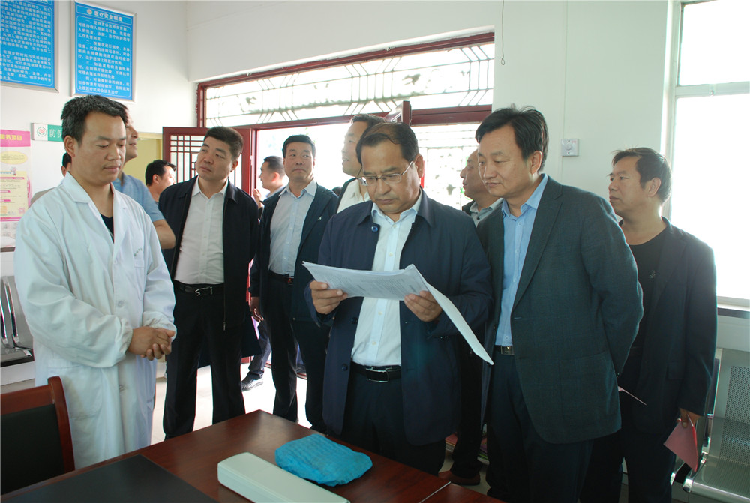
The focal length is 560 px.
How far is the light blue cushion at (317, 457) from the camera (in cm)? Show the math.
Endpoints: (283, 444), (360, 477)
Actual size ~ 19.7 cm
Apparent size = sqrt((360 - 283)**2 + (477 - 444)**2) = 84 px
Distance = focal length * actual size / apparent size = 560 * 19.7 / 84 = 131.3 cm
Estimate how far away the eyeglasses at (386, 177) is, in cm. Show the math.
Endpoints: (359, 180), (414, 163)
Actual size ~ 16.1 cm
Apparent size = sqrt((414 - 359)**2 + (180 - 163)**2) = 58 px
Distance = focal length * actual size / apparent size = 560 * 16.1 / 58 = 155.4 cm
